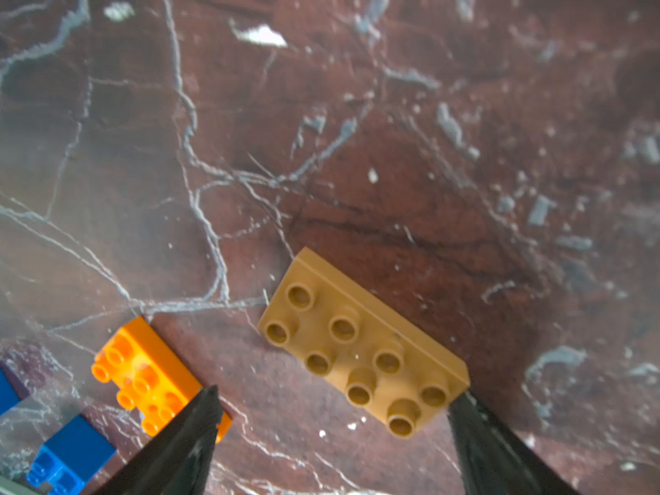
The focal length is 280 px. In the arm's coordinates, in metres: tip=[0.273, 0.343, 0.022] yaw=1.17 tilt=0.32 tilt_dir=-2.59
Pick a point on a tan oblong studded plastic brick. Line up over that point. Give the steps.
Tan oblong studded plastic brick: pixel (365, 356)
Where the gripper would land: (335, 398)
Offset right in the image ≈ 0.010 m
Offset up in the image ≈ 0.018 m
Image right, in the arm's axes = (cos(yaw), sin(yaw)) = (cos(1.17), sin(1.17)) = (0.390, 0.921)
Image up, in the arm's axes = (-sin(yaw), cos(yaw)) = (-0.921, 0.390)
Move = offset right × image right + offset up × image up = 0.010 × (0.390, 0.921) + 0.018 × (-0.921, 0.390) = (-0.013, 0.016) m
Target = tip + move = (0.273, 0.343) + (-0.013, 0.016) = (0.260, 0.359) m
Length of the move = √((-0.013)² + 0.016²) = 0.021 m
Already lined up (within 0.02 m)? 0.021 ≥ 0.02, so no
